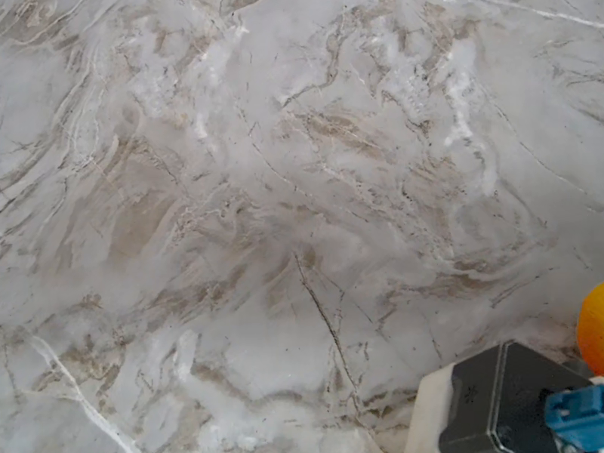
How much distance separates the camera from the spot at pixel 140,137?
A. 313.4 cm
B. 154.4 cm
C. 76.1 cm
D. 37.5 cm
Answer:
D
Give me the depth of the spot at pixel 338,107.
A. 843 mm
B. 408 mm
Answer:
B
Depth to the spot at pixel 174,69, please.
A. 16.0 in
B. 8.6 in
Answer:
A
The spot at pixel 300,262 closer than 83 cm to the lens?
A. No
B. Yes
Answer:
B
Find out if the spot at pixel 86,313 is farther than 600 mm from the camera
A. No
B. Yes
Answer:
A
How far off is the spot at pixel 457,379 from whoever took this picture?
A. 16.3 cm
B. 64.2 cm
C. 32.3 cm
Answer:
A
